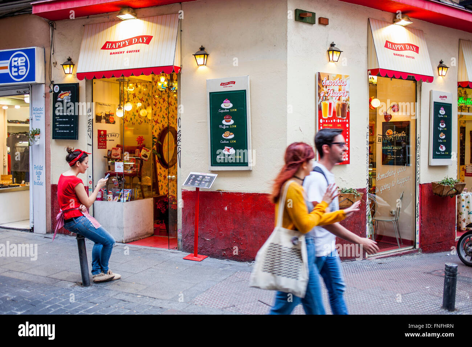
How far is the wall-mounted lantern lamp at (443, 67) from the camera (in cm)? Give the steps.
Edge pixels: (441, 59), (441, 76)
Real span ~ 37.8 cm
Apparent span = 76 - 59 = 17 px
Focal length ~ 390 px
Depth = focal length * real span / apparent span = 390 * 37.8 / 17 = 867.2 cm
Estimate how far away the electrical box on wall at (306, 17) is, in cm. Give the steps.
Edge pixels: (294, 14), (315, 18)
Real span ~ 37.1 cm
Apparent span = sqrt((315 - 294)**2 + (18 - 14)**2) = 21 px
Depth = focal length * real span / apparent span = 390 * 37.1 / 21 = 689.0 cm
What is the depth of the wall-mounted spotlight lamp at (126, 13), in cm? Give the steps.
Edge pixels: (116, 15), (135, 13)
Real span ~ 38.9 cm
Apparent span = sqrt((135 - 116)**2 + (15 - 13)**2) = 19 px
Depth = focal length * real span / apparent span = 390 * 38.9 / 19 = 798.5 cm
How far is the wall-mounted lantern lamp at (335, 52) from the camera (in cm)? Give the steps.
Edge pixels: (332, 41), (332, 62)
Real span ~ 37.0 cm
Apparent span = 62 - 41 = 21 px
Depth = focal length * real span / apparent span = 390 * 37.0 / 21 = 687.1 cm
